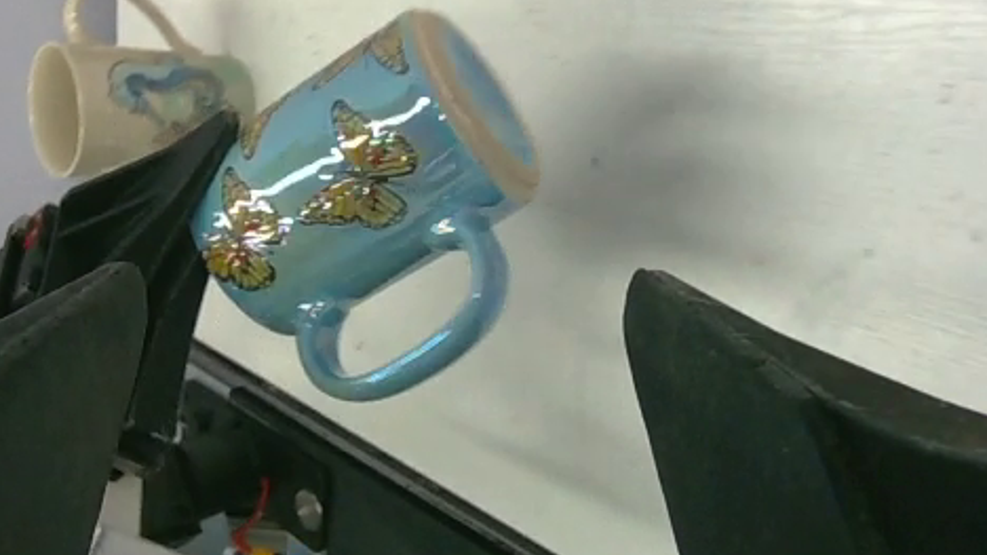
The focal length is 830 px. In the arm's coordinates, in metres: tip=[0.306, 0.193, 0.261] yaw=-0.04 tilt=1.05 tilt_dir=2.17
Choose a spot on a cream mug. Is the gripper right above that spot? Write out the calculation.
Cream mug: at (106, 102)
Going straight down, the gripper lands at: (864, 182)
Gap right in the image ≈ -0.416 m
Gap up in the image ≈ 0.029 m
Image right, in the arm's axes = (cos(yaw), sin(yaw)) = (cos(-0.04), sin(-0.04)) = (0.999, -0.040)
Image up, in the arm's axes = (-sin(yaw), cos(yaw)) = (0.040, 0.999)
Move = gap right × image right + gap up × image up = -0.416 × (0.999, -0.040) + 0.029 × (0.040, 0.999) = (-0.414, 0.046) m
New position = tip + move = (0.306, 0.193) + (-0.414, 0.046) = (-0.108, 0.239) m
Distance to move = √((-0.414)² + 0.046²) = 0.417 m
Lined up (within 0.02 m)? 0.417 ≥ 0.02, so no
